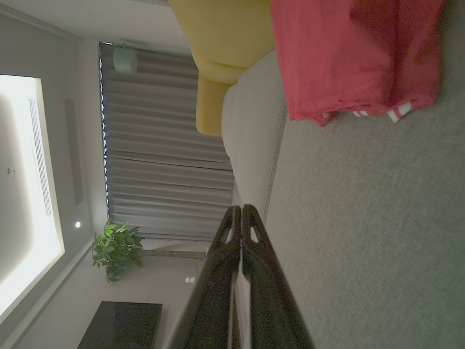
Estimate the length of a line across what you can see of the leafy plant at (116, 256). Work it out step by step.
True span ≈ 77.1 cm
Edges: (116, 224), (117, 280)
Span in the image = √((117 − 116)² + (280 − 224)²) = 56 px
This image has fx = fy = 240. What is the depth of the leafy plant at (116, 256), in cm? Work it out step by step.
Depth = focal length × true span / span in the image = 240 × 77.1 / 56 = 330.4 cm
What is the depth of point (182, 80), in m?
3.28
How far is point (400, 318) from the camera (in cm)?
13.5
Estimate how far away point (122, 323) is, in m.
2.52
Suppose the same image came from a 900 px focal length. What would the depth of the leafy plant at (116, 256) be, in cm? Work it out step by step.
Depth = focal length × true span / span in the image = 900 × 77.1 / 56 = 1239.1 cm
